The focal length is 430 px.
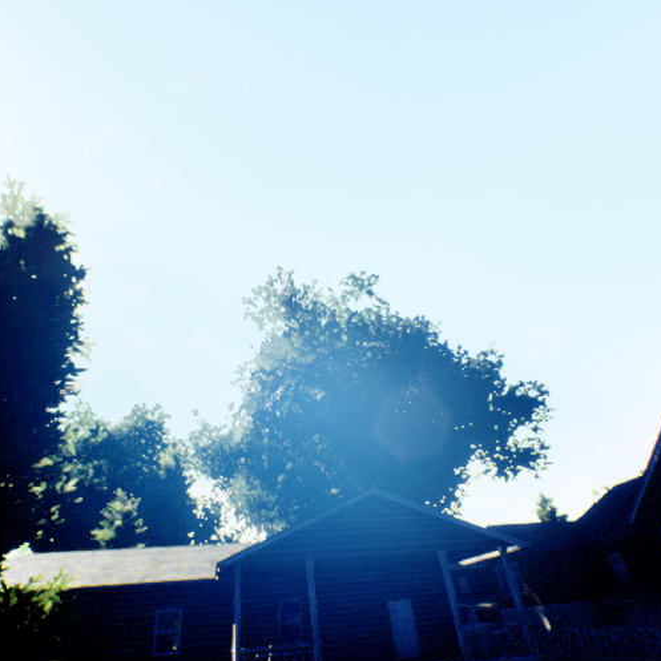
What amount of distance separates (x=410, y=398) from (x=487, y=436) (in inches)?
322

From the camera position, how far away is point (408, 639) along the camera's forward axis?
17915 mm

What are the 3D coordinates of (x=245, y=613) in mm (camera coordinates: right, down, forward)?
(-3580, 11950, 16807)

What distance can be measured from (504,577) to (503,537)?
23553mm

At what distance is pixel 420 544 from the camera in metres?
15.5

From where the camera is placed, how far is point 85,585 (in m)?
14.9

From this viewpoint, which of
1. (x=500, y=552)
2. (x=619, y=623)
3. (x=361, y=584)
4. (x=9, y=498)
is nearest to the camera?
(x=9, y=498)

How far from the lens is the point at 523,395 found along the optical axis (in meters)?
37.7

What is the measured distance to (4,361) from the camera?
902cm

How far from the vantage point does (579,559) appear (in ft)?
104

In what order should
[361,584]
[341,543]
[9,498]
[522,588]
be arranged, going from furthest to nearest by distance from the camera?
[522,588], [361,584], [341,543], [9,498]

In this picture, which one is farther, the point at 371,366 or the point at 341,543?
the point at 371,366

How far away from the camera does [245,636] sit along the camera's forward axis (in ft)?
53.6

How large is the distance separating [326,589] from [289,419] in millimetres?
13612

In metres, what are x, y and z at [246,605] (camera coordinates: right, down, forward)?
(-3.56, 11.73, 17.00)

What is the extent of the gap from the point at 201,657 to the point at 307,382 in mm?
17169

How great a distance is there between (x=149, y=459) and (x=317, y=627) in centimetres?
6287

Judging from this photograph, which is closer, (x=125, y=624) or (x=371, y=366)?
(x=125, y=624)

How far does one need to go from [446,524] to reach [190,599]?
1091cm

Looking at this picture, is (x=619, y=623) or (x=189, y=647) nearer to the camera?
(x=189, y=647)

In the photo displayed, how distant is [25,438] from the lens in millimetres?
8889

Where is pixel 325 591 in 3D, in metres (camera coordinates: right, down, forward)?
(-0.26, 11.61, 18.10)

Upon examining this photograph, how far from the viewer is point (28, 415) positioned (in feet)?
28.3
